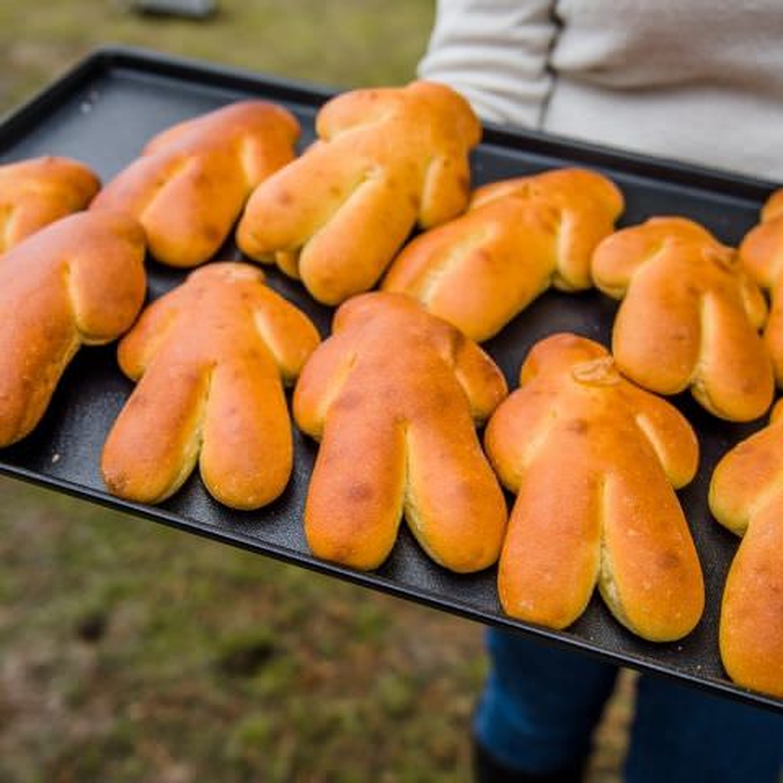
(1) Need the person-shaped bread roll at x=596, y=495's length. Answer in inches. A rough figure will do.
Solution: 6 inches
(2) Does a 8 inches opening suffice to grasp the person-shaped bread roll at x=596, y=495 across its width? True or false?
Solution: True
